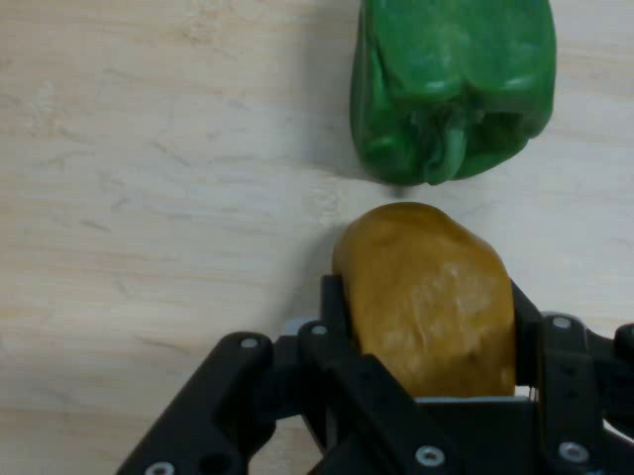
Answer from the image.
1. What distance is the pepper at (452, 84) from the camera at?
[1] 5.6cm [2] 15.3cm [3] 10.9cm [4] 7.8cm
2
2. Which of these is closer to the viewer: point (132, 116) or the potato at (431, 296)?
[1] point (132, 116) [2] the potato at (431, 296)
2
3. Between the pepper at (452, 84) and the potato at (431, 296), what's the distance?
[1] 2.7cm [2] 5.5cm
2
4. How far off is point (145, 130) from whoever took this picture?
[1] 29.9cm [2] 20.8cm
2
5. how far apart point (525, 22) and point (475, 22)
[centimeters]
1.3cm
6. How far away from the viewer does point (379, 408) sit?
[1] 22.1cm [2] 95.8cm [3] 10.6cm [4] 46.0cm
3
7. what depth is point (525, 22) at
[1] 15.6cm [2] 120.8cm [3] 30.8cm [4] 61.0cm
1
